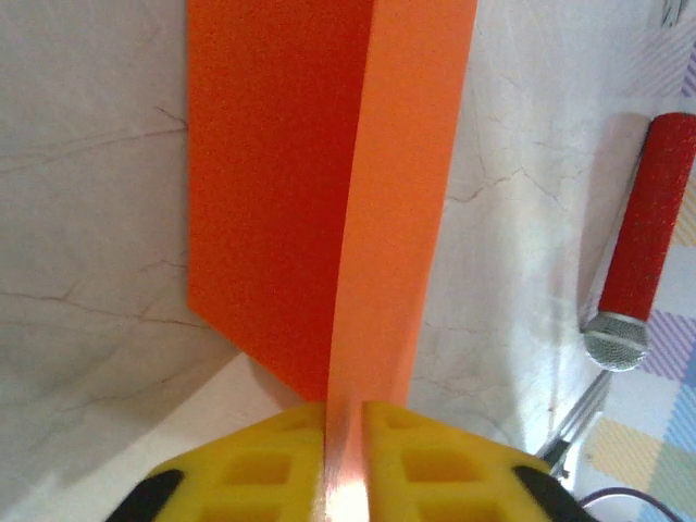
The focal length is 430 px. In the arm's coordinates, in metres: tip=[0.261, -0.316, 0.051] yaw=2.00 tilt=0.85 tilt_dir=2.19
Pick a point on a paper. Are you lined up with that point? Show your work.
Paper: pixel (283, 196)
Going straight down, the gripper lands at: (345, 424)
Offset right in the image ≈ -0.009 m
Offset up in the image ≈ 0.050 m
Image right, in the arm's axes = (cos(yaw), sin(yaw)) = (cos(2.00), sin(2.00)) = (-0.416, 0.909)
Image up, in the arm's axes = (-sin(yaw), cos(yaw)) = (-0.909, -0.416)
Move = offset right × image right + offset up × image up = -0.009 × (-0.416, 0.909) + 0.050 × (-0.909, -0.416) = (-0.042, -0.029) m
Goal = tip + move = (0.261, -0.316) + (-0.042, -0.029) = (0.219, -0.345) m
Length of the move = √((-0.042)² + (-0.029)²) = 0.051 m
Lined up (within 0.02 m)? 0.051 ≥ 0.02, so no
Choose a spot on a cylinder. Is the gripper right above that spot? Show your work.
Cylinder: pixel (646, 234)
Going straight down, the gripper lands at: (345, 424)
Offset right in the image ≈ 0.385 m
Offset up in the image ≈ -0.028 m, after correcting for the viewing angle (in raw pixels, the point is above the landing spot)
Image right, in the arm's axes = (cos(yaw), sin(yaw)) = (cos(2.00), sin(2.00)) = (-0.416, 0.909)
Image up, in the arm's axes = (-sin(yaw), cos(yaw)) = (-0.909, -0.416)
Move = offset right × image right + offset up × image up = 0.385 × (-0.416, 0.909) + (-0.028) × (-0.909, -0.416) = (-0.135, 0.362) m
Goal = tip + move = (0.261, -0.316) + (-0.135, 0.362) = (0.126, 0.046) m
Length of the move = √((-0.135)² + 0.362²) = 0.386 m
Lined up (within 0.02 m)? 0.386 ≥ 0.02, so no
